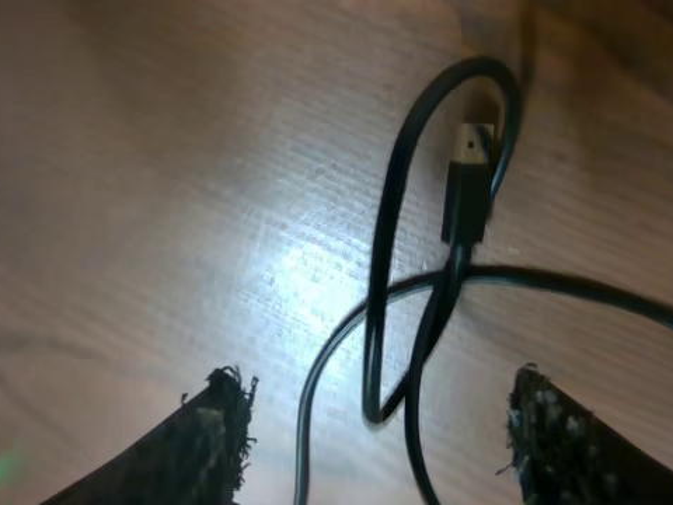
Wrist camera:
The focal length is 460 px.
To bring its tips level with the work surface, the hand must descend 8.7 cm.
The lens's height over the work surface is 16.3 cm.
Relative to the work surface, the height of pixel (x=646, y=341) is 0.0 cm.
